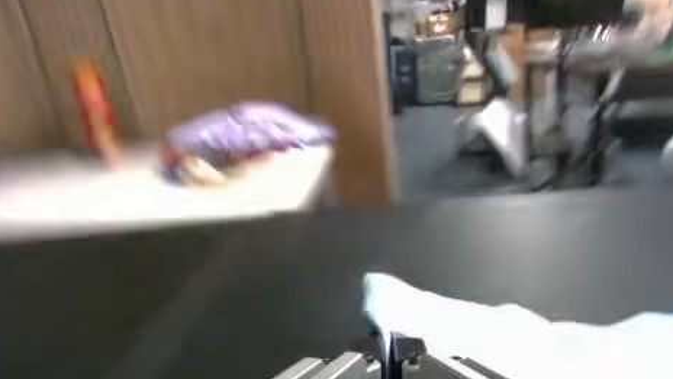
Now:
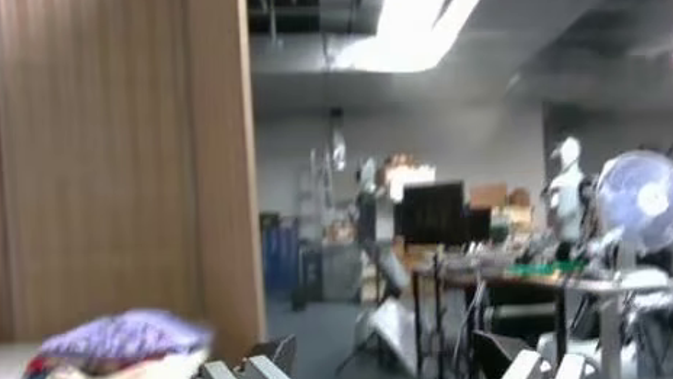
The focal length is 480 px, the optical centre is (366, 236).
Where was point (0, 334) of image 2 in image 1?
[128, 132]
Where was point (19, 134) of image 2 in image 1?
out of view
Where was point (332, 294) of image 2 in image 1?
[428, 96]
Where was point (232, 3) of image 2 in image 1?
out of view
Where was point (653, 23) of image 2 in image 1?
out of view
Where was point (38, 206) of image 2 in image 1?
out of view
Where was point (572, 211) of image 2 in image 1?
out of view
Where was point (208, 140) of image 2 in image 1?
out of view
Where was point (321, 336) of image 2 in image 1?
[420, 140]
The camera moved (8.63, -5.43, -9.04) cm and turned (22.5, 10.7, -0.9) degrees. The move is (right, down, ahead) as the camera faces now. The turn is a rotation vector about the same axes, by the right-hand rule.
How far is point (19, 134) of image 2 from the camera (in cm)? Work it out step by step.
Same point in image 1: out of view, so can't triangulate
Depth by eye ≈ 126.8 cm
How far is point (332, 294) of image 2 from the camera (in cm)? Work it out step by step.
Same point in image 1: (428, 96)
Lens distortion: small
Without the rotation = (428, 96) rotated by (-22.5, -10.7, 0.9) degrees = (337, 290)
Shift in x = 337 - 332 = 5 px, too small to triangulate
Depth by eye ≈ 630.6 cm
